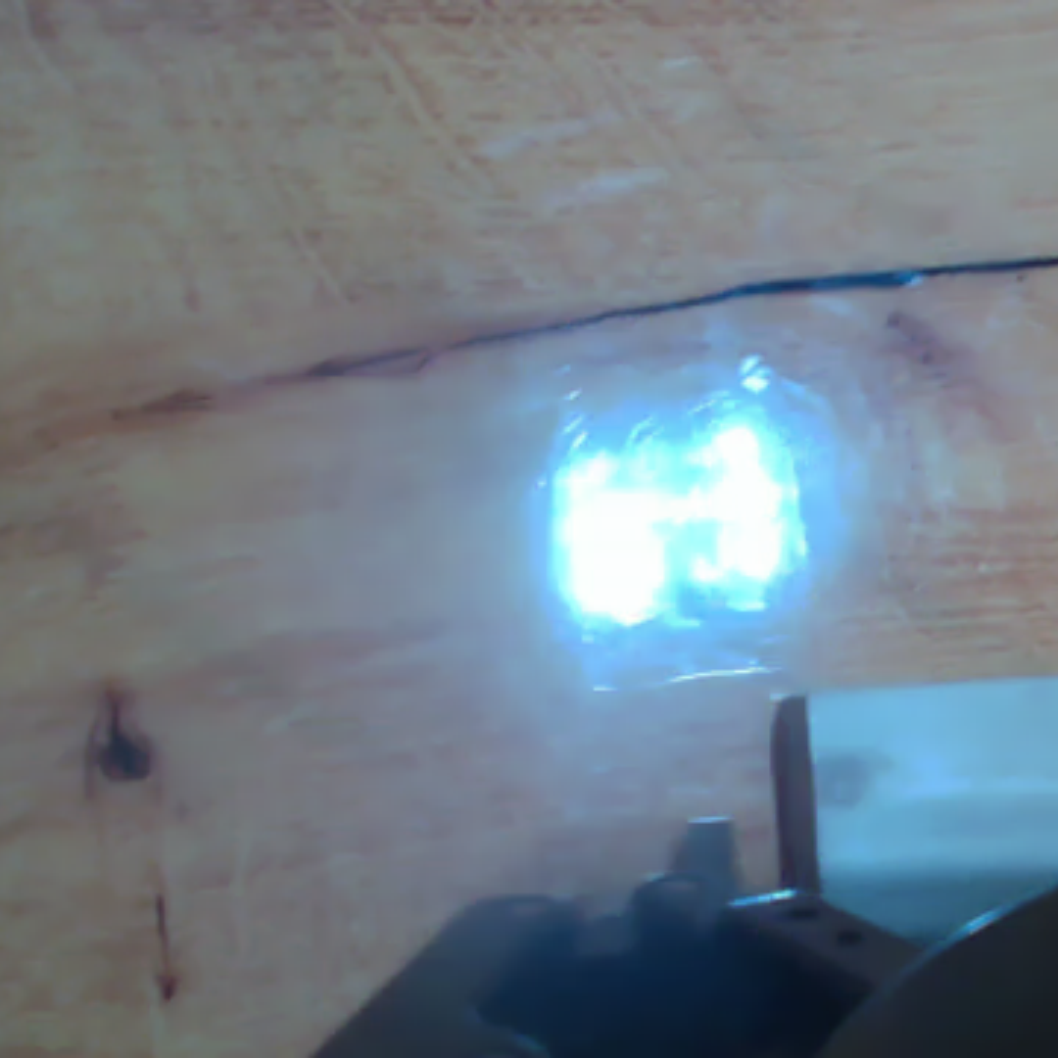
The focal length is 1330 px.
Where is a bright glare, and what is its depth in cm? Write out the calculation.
Position in the image: (677, 512)
Opposite edges: (557, 542), (798, 509)
Size in pixels = √((798 − 557)² + (542 − 509)²) = 243 px
Physical size ≈ 4.5 cm
Distance from the camera = focal length × physical size ÷ size in pixels = 1330 × 4.5 ÷ 243 = 24.6 cm
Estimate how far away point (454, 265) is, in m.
0.25
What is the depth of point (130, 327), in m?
0.24
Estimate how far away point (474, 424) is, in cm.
24.4
